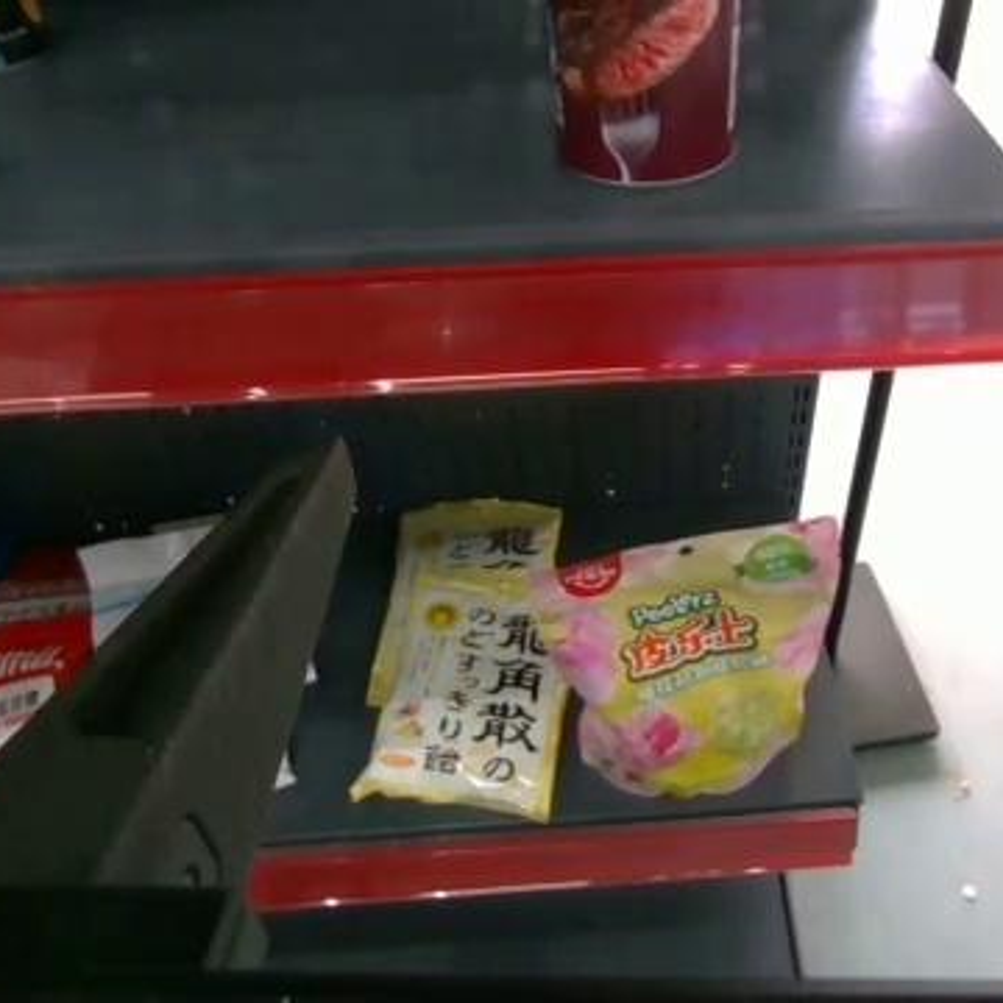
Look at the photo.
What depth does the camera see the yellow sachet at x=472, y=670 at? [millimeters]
about 664 mm
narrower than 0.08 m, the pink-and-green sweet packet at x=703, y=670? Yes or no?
no
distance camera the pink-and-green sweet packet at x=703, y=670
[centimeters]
about 55.8 cm
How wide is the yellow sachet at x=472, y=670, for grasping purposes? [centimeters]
about 11.7 cm
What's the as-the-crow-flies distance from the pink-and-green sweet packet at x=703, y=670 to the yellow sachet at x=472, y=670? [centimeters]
about 19.1 cm
